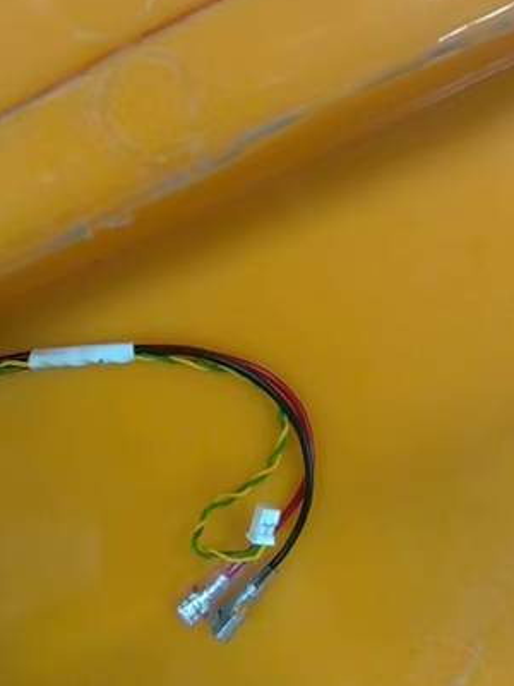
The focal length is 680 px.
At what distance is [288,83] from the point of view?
83 mm

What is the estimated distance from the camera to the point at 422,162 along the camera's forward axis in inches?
5.75

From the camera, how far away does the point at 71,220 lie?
8.6cm

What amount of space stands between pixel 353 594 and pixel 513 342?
0.236 ft

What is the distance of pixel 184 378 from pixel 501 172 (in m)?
0.080

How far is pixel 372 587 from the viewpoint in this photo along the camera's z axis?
167 mm

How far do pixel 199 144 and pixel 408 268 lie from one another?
0.078 metres

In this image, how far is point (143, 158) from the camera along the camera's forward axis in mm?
84

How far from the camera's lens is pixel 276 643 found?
0.558 feet

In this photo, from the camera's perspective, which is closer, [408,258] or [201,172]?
[201,172]

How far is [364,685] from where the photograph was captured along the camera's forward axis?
0.174 m

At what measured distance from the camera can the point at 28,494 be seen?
16.0 cm

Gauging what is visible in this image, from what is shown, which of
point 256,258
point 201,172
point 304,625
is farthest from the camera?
point 304,625

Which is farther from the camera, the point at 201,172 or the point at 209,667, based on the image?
the point at 209,667

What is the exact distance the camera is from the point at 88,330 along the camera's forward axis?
151 millimetres

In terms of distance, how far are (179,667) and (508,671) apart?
86 millimetres

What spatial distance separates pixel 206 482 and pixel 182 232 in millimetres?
59

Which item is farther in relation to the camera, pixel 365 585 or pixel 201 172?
pixel 365 585

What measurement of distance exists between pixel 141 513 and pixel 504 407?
0.291ft

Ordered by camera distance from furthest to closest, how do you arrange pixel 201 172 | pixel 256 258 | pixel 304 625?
pixel 304 625, pixel 256 258, pixel 201 172

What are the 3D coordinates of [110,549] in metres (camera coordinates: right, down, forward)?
(-0.036, 0.051, 0.163)

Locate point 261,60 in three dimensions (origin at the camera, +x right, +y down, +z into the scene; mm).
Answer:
(0, -33, 82)

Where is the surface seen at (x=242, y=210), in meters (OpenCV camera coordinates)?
(-0.003, -0.028, 0.147)
